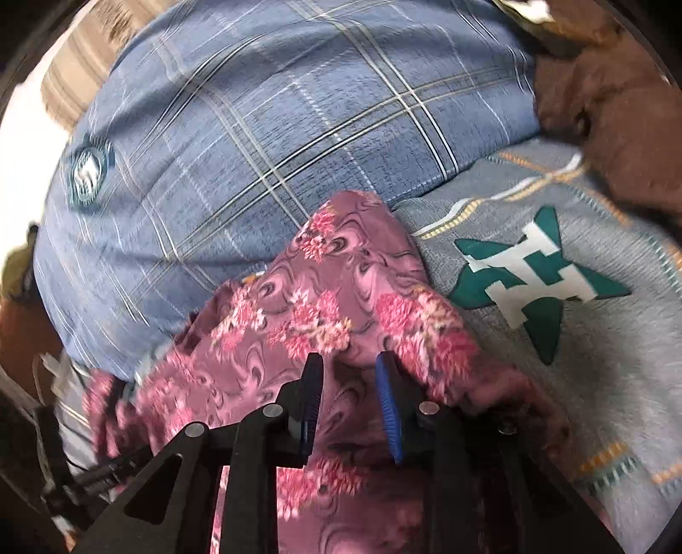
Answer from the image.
From the camera, how far is the green star emblem? (in millimetres)
98 millimeters.
Along the viewing direction, how far away is the surface at (495, 374)? (in millimetres)
69 millimeters.
